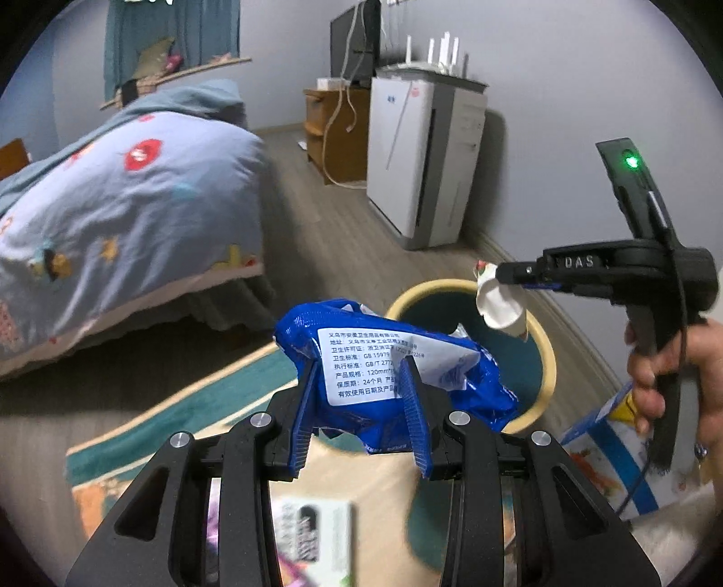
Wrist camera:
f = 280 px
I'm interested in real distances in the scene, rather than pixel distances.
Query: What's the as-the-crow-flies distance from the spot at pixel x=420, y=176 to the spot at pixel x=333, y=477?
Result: 77.5 centimetres
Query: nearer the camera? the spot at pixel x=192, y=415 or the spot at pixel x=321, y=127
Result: the spot at pixel x=192, y=415
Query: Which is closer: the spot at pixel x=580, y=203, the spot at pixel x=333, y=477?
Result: the spot at pixel x=333, y=477
